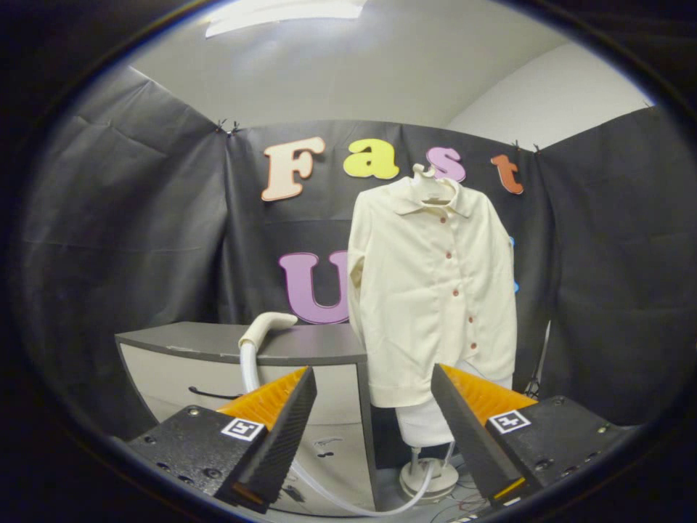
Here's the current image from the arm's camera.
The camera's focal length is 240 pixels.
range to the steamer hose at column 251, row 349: 0.348 m
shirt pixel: column 430, row 290
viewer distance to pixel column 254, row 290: 0.879 m
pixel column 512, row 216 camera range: 0.999 m
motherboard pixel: Motherboard not visible
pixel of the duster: Not in the image
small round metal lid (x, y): Not visible
